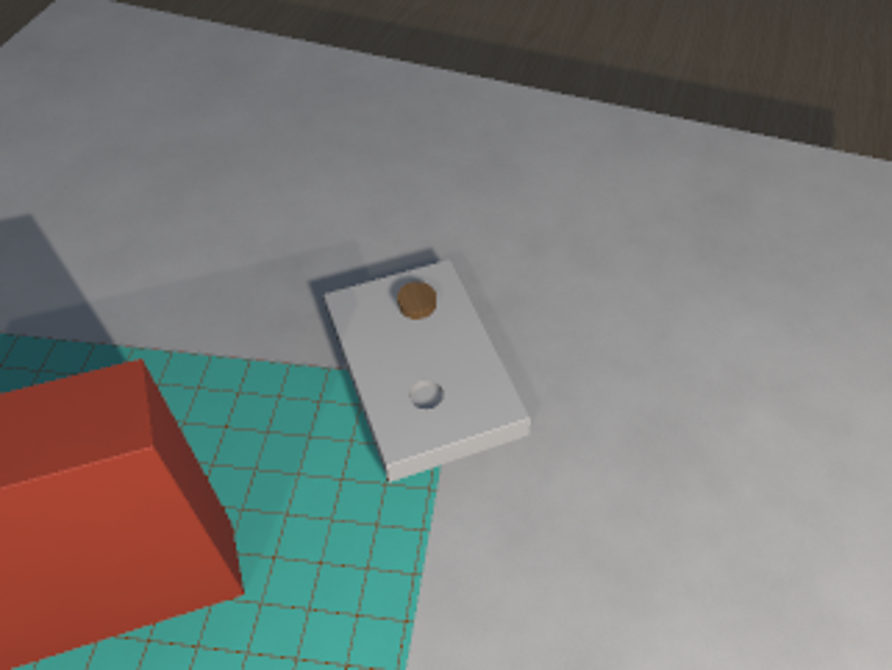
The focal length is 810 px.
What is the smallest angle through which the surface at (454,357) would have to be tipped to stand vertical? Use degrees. 90°
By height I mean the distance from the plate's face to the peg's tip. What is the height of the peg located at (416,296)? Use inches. 0.3 inches
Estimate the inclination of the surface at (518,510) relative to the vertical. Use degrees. 90°
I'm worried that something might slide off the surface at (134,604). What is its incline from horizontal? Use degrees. 90°
